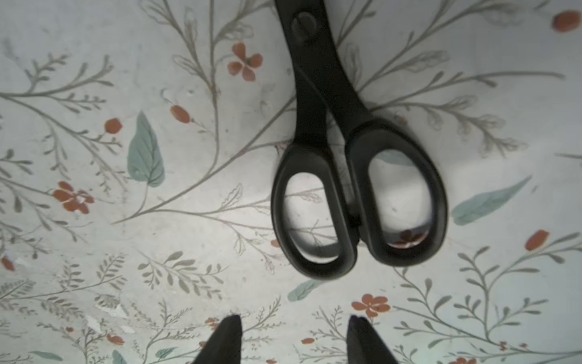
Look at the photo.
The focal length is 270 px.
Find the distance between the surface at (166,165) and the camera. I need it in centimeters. 12.3 cm
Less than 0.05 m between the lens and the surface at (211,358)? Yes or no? No
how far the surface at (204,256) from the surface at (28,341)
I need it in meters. 0.187 m
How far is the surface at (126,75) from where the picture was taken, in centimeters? 10.5 cm
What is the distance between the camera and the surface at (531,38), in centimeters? 8.5 cm
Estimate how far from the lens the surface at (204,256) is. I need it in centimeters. 15.0 cm
